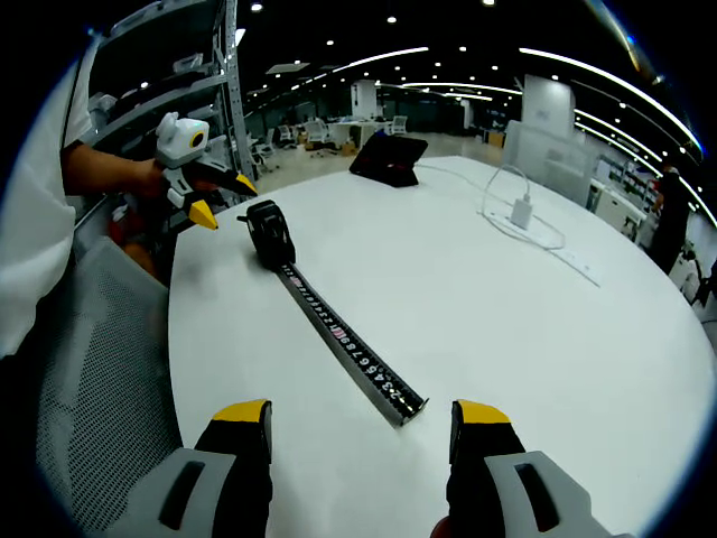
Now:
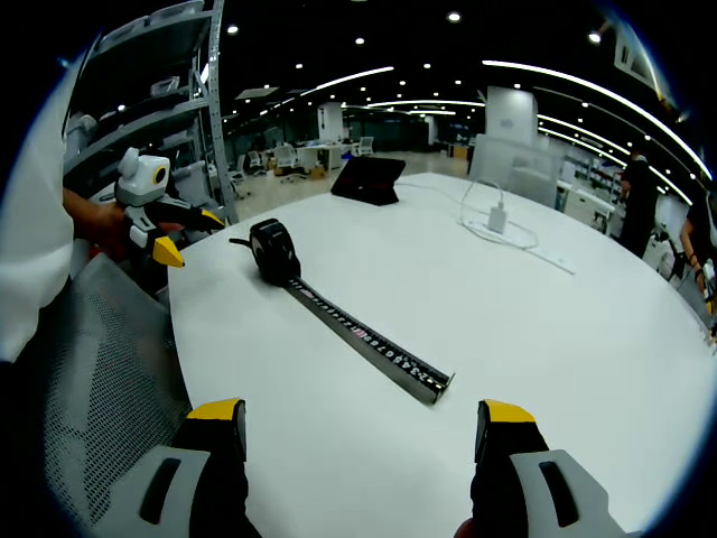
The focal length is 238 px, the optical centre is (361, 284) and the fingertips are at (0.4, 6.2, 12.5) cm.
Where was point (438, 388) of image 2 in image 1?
[409, 410]
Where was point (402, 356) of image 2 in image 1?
[378, 367]
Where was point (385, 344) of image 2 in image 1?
[363, 349]
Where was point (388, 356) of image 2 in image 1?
[361, 365]
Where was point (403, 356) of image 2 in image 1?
[379, 367]
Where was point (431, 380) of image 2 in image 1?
[403, 400]
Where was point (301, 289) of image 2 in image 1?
[292, 276]
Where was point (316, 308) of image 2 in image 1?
[302, 299]
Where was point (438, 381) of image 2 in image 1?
[410, 403]
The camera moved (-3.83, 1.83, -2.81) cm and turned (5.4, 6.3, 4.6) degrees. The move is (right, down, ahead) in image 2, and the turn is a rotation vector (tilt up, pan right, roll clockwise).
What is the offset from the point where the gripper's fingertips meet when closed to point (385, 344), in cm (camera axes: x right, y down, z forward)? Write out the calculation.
Same point in image 1: (363, 349)
Lens distortion: small
Corrected for the turn = (363, 349) rotated by (-5.4, -6.3, -4.6) degrees = (343, 375)
Parallax in x = 343 − 385 = -42 px
Pixels from centre = 343 − 361 = -18 px
Depth = (focal length × move right − pixels from centre × move ahead) / parallax = (238 × (-3.83) − (-18) × (-2.81)) / (-42) = (-911.54 − 50.58) / (-42) = -962.12 / (-42) = 22.9 cm
Right of the camera ≈ 2.4 cm
Down from the camera ≈ 6.0 cm
Offset = (right, down, depth) − fingertips = (2.4, 6.0, 22.9) − (0.4, 6.2, 12.5) = (2.0, -0.2, 10.4) cm
If I closed now, would that point be between the fingertips? no
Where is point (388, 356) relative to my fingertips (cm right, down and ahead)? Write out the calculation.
Same point in image 1: (361, 365)
Lens distortion: small
Corrected for the turn = (361, 365) rotated by (-5.4, -6.3, -4.6) degrees = (342, 392)
Parallax in x = 342 − 388 = -46 px
Pixels from centre = 342 − 361 = -19 px
Depth = (focal length × move right − pixels from centre × move ahead) / parallax = (238 × (-3.83) − (-19) × (-2.81)) / (-46) = (-911.54 − 53.39) / (-46) = -964.93 / (-46) = 21.0 cm
Right of the camera ≈ 2.5 cm
Down from the camera ≈ 6.7 cm
Offset = (right, down, depth) − fingertips = (2.5, 6.7, 21.0) − (0.4, 6.2, 12.5) = (2.1, 0.5, 8.5) cm
If I closed now, would that point be between the fingertips? no
